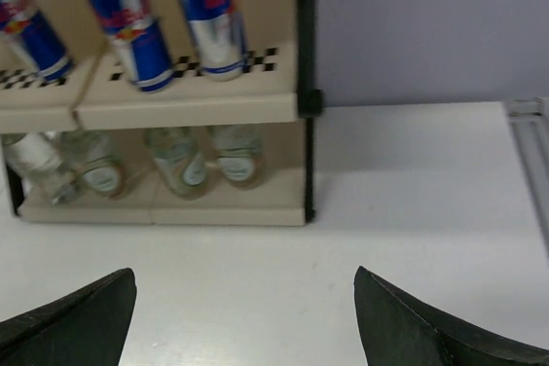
How much do the fingers need to go left or right to get in line with the checkered strip at (264,62)?
-> Right 1.1 cm
How far is it, along the gripper's heading, from the fingertips to the checkered strip at (264,62)?
[A] 278.6 cm
[B] 132.8 cm
[C] 30.1 cm
[D] 63.3 cm
-> C
